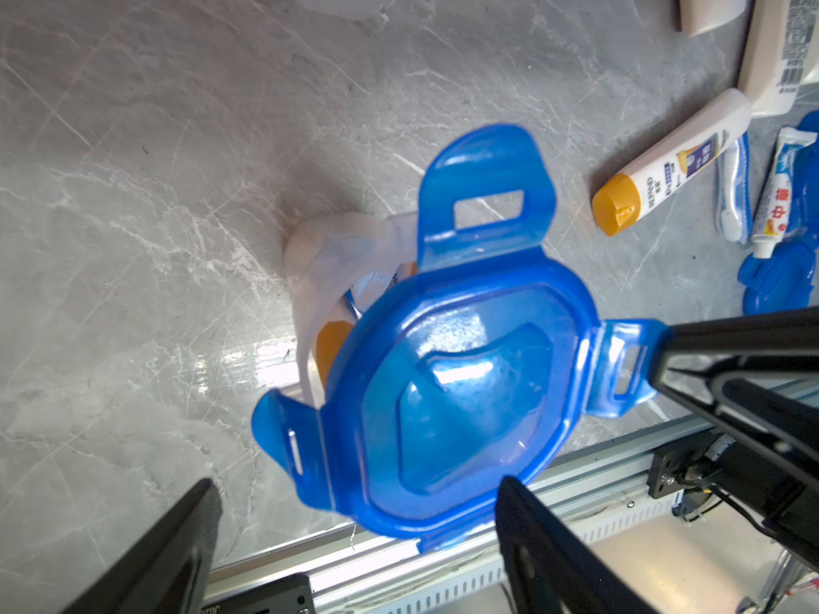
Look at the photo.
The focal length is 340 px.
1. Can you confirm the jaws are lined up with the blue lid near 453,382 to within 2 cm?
No.
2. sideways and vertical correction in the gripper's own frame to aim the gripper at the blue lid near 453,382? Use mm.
The gripper should go 23 mm to the right and 32 mm up.
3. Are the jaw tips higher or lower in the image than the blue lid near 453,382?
The jaw tips are lower in the image.
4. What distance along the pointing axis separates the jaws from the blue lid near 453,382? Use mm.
6 mm ahead.
